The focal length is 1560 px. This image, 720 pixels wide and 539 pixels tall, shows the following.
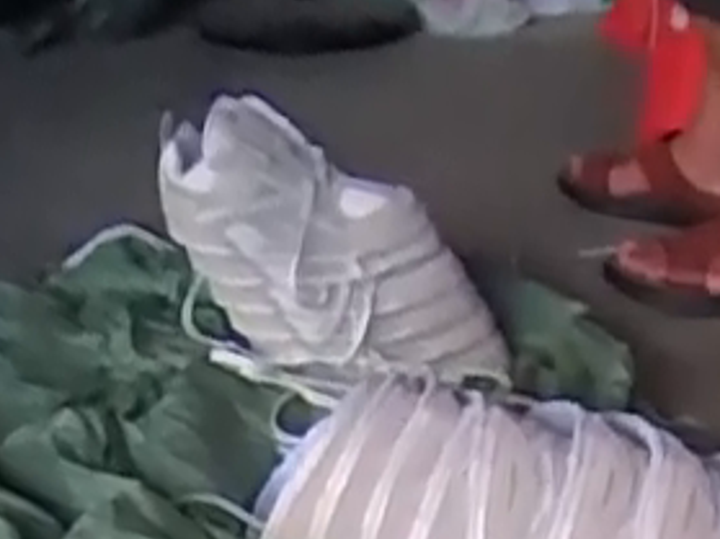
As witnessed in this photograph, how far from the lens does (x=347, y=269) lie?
132.6 centimetres

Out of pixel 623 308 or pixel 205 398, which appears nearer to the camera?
pixel 205 398

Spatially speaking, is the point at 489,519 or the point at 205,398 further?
the point at 205,398

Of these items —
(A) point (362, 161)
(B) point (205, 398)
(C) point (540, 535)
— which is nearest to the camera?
(C) point (540, 535)

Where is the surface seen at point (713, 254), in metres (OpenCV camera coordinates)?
(0.353, -0.016, 1.569)

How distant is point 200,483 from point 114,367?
9.63 inches

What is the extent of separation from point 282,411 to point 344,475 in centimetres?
31.2

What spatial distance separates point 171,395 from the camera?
4.051 feet

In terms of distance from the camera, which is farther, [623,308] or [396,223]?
[623,308]

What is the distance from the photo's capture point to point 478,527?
2.848ft

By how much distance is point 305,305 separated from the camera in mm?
1332

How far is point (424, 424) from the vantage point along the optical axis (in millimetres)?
916

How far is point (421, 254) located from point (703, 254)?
0.386 m

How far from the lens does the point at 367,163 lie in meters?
2.918

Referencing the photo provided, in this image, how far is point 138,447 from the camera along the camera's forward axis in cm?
114.4

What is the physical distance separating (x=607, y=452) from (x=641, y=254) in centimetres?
76.4

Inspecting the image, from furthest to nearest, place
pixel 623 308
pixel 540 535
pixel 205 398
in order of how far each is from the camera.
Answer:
pixel 623 308
pixel 205 398
pixel 540 535

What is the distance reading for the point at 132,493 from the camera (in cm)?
101.4

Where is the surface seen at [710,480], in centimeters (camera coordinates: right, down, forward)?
(19.7, 11.9, 88.4)

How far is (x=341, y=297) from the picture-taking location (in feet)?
4.359

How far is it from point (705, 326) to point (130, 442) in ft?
1.994

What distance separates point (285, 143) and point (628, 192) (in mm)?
747

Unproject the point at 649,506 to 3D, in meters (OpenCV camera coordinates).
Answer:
(0.157, 0.129, 0.853)
